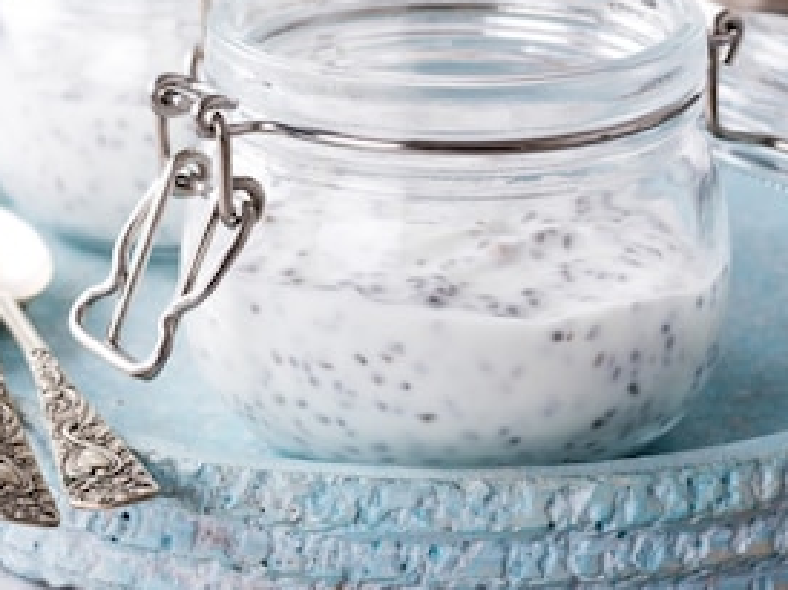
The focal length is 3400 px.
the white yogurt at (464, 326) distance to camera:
58.7 cm.
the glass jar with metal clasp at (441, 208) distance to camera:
60.3 cm.
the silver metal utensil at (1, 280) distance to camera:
70.4 cm.
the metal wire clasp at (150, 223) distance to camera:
62.2 cm.
